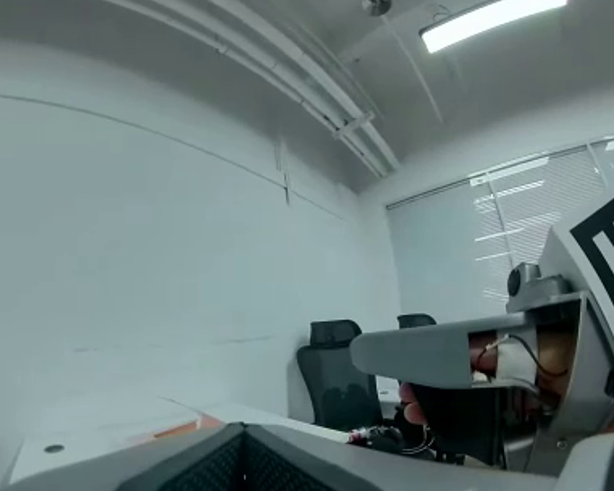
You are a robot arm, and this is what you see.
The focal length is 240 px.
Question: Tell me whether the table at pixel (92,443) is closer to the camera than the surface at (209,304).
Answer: Yep

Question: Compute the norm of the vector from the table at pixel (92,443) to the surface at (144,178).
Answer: The estimated distance from the surface at (144,178) to the table at pixel (92,443) is 1.12 meters.

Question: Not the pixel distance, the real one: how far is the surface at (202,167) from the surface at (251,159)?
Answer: In the real scene, the surface at (202,167) and the surface at (251,159) are separated by 0.45 meters, point to point.

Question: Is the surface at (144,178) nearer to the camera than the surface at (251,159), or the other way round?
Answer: Of the surface at (251,159) and the surface at (144,178), nearest the camera position is the surface at (144,178).

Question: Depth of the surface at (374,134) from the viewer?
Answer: Seen from the camera, the surface at (374,134) lies at a depth of 2.31 meters.

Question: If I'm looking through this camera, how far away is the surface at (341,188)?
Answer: The z-distance from the camera to the surface at (341,188) is 2.79 meters.

